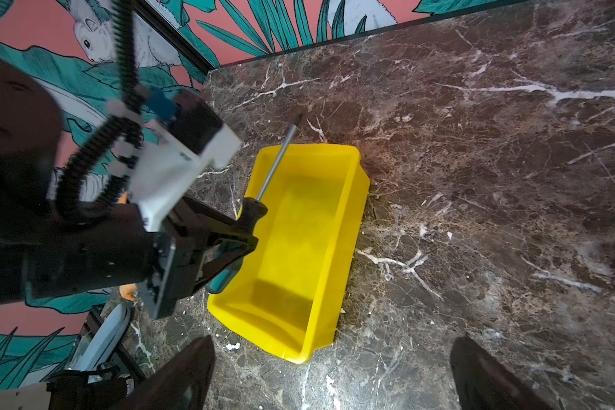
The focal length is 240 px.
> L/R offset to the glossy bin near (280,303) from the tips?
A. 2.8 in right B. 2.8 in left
B
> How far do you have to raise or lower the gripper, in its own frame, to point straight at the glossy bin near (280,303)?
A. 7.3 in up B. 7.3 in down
B
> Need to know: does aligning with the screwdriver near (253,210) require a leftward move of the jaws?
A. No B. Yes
B
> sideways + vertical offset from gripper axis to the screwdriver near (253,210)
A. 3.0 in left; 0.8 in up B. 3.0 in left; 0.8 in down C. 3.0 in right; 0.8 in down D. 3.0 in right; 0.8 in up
B
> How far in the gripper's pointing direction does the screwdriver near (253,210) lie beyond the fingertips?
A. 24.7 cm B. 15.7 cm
B
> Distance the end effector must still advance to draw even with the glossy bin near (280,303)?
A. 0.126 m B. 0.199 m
B
